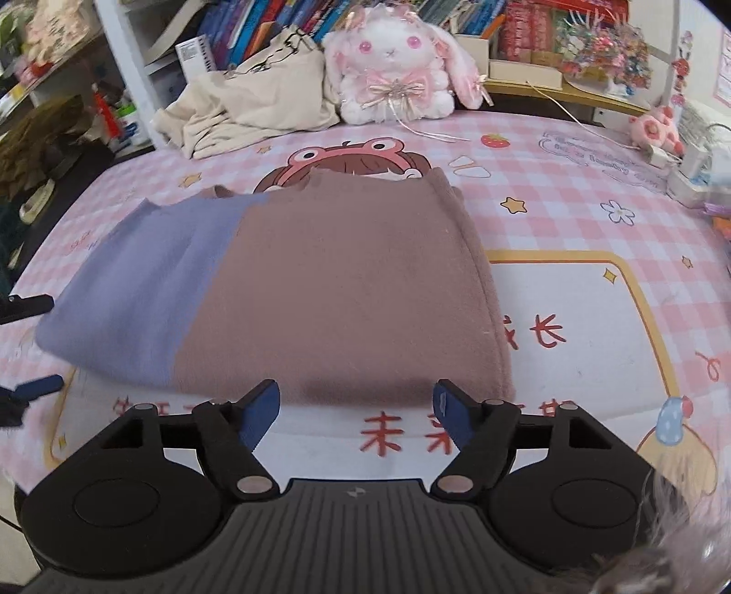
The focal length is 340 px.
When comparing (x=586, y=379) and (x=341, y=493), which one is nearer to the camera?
(x=341, y=493)

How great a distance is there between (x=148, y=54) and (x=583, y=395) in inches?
29.75

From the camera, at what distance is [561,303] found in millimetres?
216

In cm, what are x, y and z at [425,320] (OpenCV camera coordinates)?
(4.0, 0.8, 18.9)

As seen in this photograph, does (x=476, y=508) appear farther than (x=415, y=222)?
No

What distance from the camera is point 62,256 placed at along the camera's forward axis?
37.4cm

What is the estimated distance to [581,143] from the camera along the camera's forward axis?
1.167 ft

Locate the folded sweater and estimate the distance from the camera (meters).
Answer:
[292,292], 0.221 meters

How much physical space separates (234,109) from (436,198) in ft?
1.212

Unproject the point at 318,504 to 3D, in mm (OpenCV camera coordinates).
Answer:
(-6, 34, 51)

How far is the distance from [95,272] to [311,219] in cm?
23.3

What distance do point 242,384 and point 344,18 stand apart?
54.6 cm

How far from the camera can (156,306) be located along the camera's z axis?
238mm

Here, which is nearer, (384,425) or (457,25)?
(384,425)

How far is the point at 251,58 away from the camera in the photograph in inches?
17.31

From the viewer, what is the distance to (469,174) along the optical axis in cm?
32.3

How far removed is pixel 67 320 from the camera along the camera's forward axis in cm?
23.8

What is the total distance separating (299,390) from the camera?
0.191 metres
